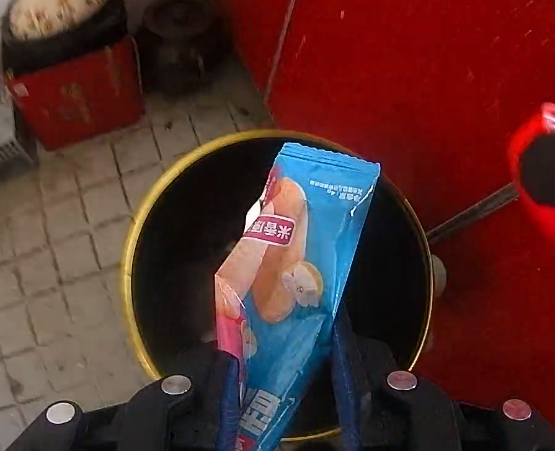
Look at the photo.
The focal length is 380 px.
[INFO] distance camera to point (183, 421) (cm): 7.1
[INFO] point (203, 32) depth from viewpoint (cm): 70.5
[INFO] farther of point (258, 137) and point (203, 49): point (203, 49)
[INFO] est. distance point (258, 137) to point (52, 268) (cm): 62.0
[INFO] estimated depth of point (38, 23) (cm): 50.0
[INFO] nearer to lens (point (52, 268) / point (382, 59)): point (382, 59)
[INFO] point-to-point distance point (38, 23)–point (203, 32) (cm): 33.8
